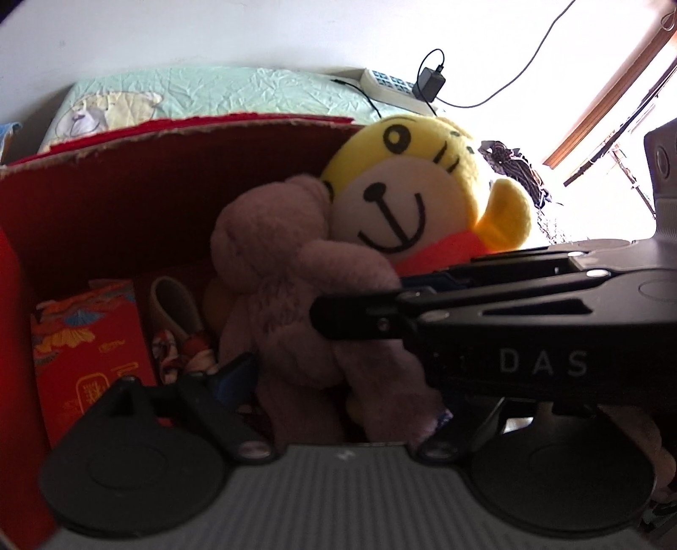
The range from the camera to point column 160, row 240 is 17.4 centimetres.
Of point column 164, row 86 and point column 548, row 100, the more remote from the camera is point column 548, row 100.
The camera's distance to point column 247, row 326 comes out to 14.0 centimetres.
Point column 247, row 99 appears at a camera distance of 38.2 centimetres.
